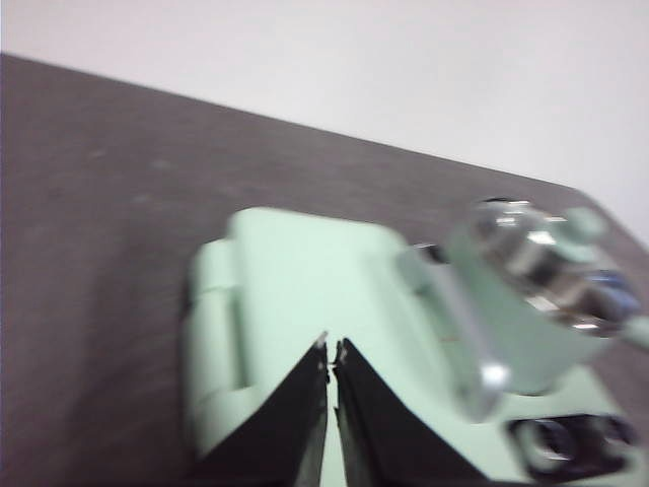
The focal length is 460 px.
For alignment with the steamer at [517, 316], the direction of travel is right.
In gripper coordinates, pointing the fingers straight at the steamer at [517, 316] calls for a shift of 0.138 m to the right and 0.102 m down.
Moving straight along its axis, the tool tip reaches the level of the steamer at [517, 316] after 0.202 m.
